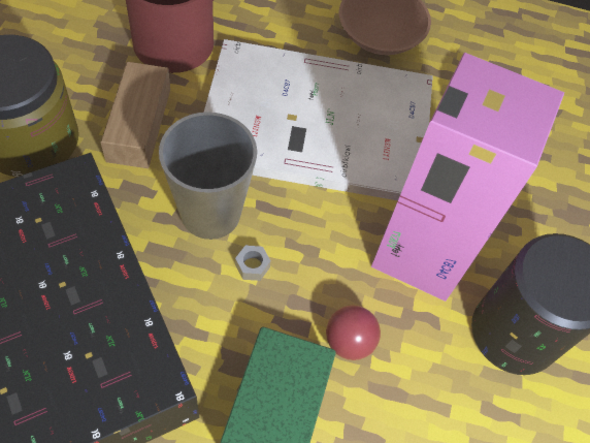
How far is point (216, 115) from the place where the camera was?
1.838ft

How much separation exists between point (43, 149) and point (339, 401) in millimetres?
323

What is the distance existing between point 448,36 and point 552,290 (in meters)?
0.360

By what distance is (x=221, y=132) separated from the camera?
1.884 ft

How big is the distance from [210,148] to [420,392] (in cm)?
26.1

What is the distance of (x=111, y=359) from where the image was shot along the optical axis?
1.610ft

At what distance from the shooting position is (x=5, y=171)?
2.019 feet

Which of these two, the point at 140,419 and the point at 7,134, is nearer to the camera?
the point at 140,419

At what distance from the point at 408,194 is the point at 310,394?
0.161m

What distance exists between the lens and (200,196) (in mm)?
531

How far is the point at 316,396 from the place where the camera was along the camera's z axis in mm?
514

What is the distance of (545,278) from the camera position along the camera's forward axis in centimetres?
49.5

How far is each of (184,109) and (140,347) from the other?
26.7cm

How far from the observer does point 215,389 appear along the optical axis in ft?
1.795

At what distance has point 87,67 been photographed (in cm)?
69.4

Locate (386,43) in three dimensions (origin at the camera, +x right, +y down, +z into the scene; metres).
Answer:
(0.095, -0.184, 0.737)

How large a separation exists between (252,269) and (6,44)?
272mm

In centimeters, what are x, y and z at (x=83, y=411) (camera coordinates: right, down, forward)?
(-14.2, 12.7, 47.2)

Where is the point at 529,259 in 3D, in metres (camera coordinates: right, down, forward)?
(0.165, 0.027, 0.501)
